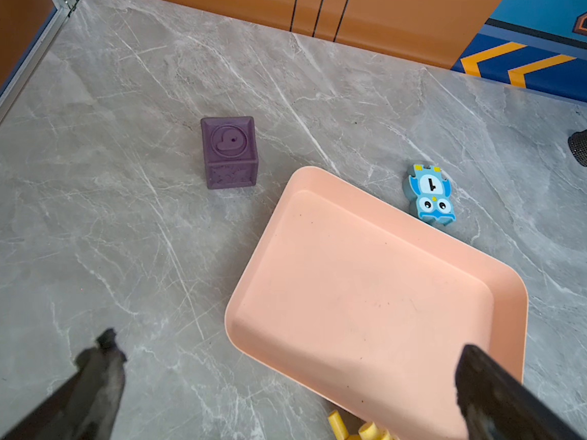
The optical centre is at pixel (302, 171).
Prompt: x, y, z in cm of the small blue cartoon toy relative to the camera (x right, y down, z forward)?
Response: (16.0, 2.1, 40.9)

